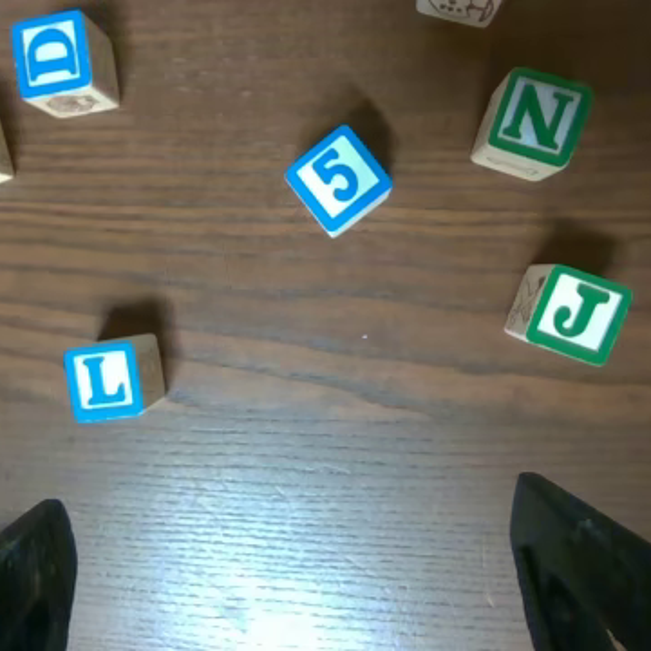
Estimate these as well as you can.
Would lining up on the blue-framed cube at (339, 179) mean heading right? yes
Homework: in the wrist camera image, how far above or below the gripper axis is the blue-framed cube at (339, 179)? up: 29 mm
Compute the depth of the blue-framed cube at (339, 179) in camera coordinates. 218 mm
